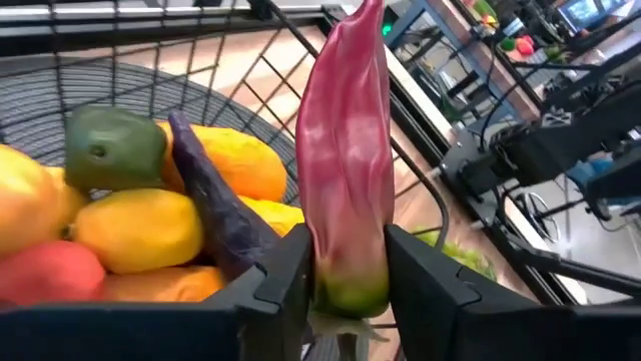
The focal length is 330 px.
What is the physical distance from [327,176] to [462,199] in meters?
0.48

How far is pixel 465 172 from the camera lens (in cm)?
53.0

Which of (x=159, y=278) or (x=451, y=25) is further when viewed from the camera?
(x=451, y=25)

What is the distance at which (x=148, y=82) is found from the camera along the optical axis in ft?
0.93

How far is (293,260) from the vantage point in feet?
0.25

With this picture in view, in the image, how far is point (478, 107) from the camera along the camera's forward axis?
269.1 centimetres

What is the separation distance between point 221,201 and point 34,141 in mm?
137

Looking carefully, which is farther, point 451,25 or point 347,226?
point 451,25

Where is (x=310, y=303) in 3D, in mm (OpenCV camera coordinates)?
(-3, 36, 96)

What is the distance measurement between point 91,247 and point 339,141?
133 mm

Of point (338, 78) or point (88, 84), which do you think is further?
point (88, 84)

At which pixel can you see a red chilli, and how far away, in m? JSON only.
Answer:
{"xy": [346, 160], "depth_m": 0.098}

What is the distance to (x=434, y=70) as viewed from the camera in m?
2.81

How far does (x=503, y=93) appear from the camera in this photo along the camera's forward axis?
4.638 feet

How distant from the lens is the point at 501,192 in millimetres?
537

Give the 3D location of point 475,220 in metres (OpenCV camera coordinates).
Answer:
(0.251, 0.060, 0.532)

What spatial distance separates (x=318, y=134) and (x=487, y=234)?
1.709 ft

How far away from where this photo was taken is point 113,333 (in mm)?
34
